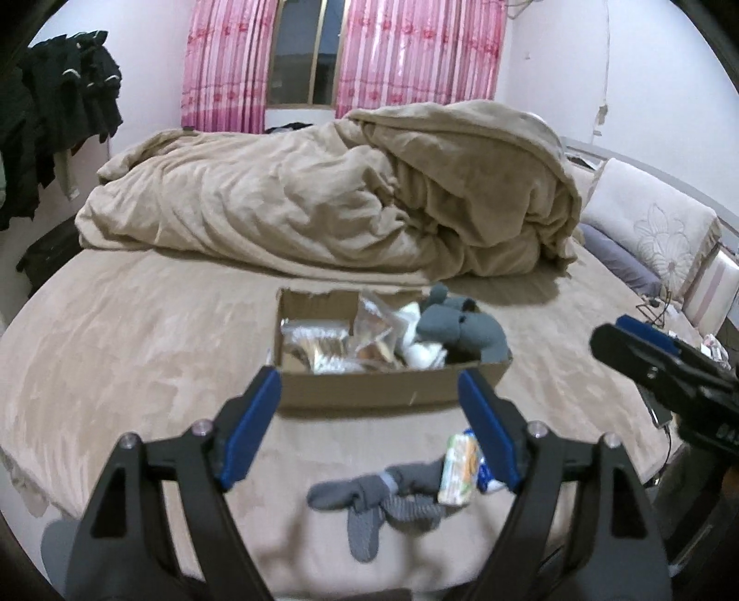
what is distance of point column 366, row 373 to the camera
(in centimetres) 23.7 centimetres
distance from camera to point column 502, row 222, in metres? 0.434 metres
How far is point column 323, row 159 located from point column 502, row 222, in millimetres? 334 millimetres
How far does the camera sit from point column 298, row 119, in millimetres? 2294 millimetres
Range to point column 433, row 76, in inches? 79.0 inches
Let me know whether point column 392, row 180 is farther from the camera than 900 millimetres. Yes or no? no
